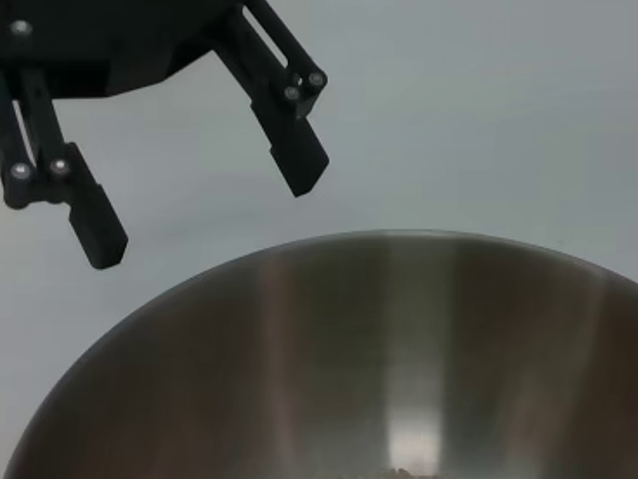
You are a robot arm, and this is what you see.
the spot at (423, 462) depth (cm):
38.8
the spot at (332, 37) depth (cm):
70.1
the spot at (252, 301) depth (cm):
37.9
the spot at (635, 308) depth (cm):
34.8
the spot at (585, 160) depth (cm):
57.5
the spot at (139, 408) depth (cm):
35.2
